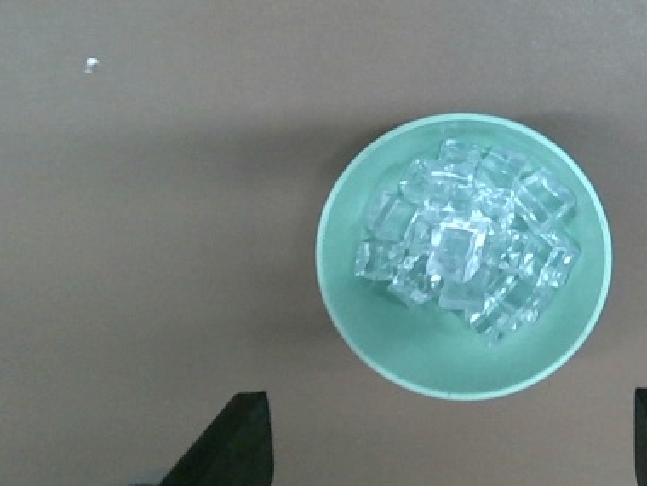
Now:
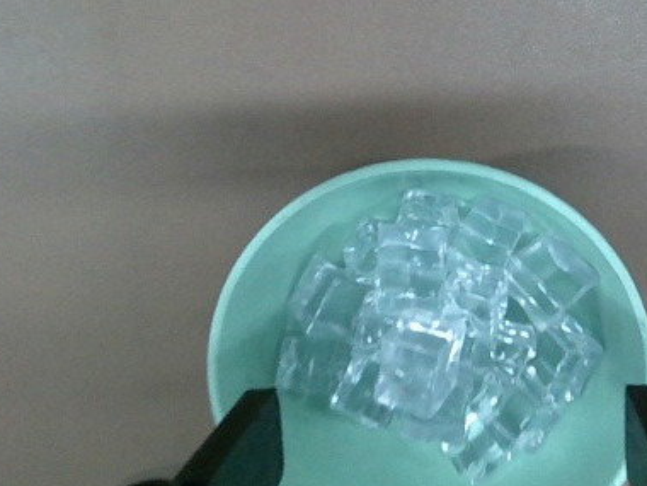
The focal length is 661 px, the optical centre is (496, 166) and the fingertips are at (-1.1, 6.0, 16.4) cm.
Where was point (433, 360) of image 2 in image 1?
[465, 244]
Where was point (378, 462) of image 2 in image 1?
[424, 328]
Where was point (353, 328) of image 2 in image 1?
[408, 233]
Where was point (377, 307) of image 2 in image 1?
[426, 217]
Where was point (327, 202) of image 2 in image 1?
[389, 147]
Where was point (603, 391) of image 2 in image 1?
[579, 281]
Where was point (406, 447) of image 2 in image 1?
[442, 320]
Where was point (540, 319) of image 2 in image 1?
[536, 227]
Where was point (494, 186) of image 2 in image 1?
[506, 135]
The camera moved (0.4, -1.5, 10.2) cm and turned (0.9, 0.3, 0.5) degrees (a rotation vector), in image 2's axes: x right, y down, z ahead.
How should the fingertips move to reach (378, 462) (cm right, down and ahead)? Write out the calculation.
Match in image 1: (424, 328)
Lens distortion: small
Without the rotation = (424, 328) rotated by (-0.9, -0.3, -0.5) degrees = (422, 340)
Disparity in y = 340 − 462 = -122 px
Pixels from centre = 340 − 166 = 174 px
Depth = (focal length × move down − pixels from centre × move ahead) / disparity = (661 × (-1.5) − 174 × 10.2) / (-122) = (-991.5 − 1774.8) / (-122) = -2766.3 / (-122) = 22.7 cm
Right of the camera = (x − centre x) × depth / focal length = (378 − 496) × 22.7 / 661 = -4.1 cm
Down from the camera = (y − centre y) × depth / focal length = (462 − 166) × 22.7 / 661 = 10.2 cm
Offset = (right, down, depth) − fingertips = (-4.1, 10.2, 22.7) − (-1.1, 6.0, 16.4) = (-3.0, 4.2, 6.3) cm
Would the fingertips close on that exact spot? no
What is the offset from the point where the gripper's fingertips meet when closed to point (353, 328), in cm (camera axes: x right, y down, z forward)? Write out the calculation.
Match in image 1: (408, 233)
Lens distortion: small
Without the rotation = (408, 233) rotated by (-0.9, -0.3, -0.5) degrees = (405, 244)
Disparity in y = 244 − 328 = -84 px
Pixels from centre = 244 − 166 = 78 px
Depth = (focal length × move down − pixels from centre × move ahead) / disparity = (661 × (-1.5) − 78 × 10.2) / (-84) = (-991.5 − 795.6) / (-84) = -1787.1 / (-84) = 21.3 cm
Right of the camera = (x − centre x) × depth / focal length = (353 − 496) × 21.3 / 661 = -4.6 cm
Down from the camera = (y − centre y) × depth / focal length = (328 − 166) × 21.3 / 661 = 5.2 cm
Offset = (right, down, depth) − fingertips = (-4.6, 5.2, 21.3) − (-1.1, 6.0, 16.4) = (-3.5, -0.8, 4.9) cm
Would the fingertips close on that exact spot? no
